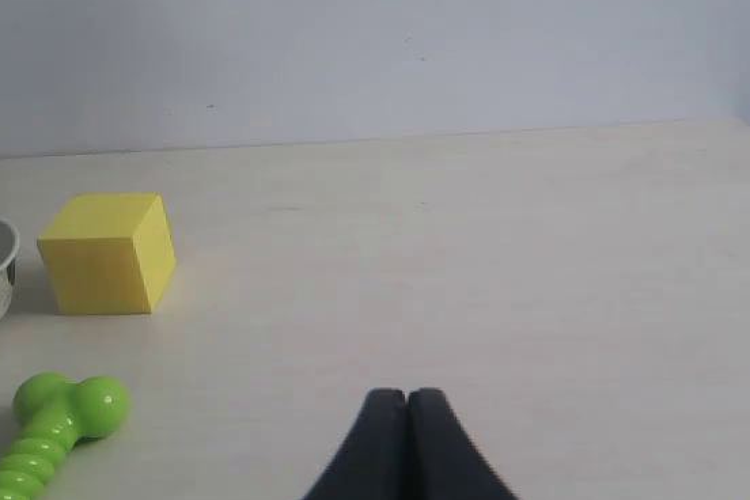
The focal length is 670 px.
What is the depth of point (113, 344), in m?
0.41
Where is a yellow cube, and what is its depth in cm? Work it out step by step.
Location: (108, 254)
Edges: (43, 256), (173, 251)
Size in the image = √((173 - 43)² + (256 - 251)²) = 130 px
True size ≈ 8.0 cm
Depth = focal length · true size / size in the image = 670 · 8.0 / 130 = 41.2 cm
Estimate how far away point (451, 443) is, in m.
0.09
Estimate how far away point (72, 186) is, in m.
0.60
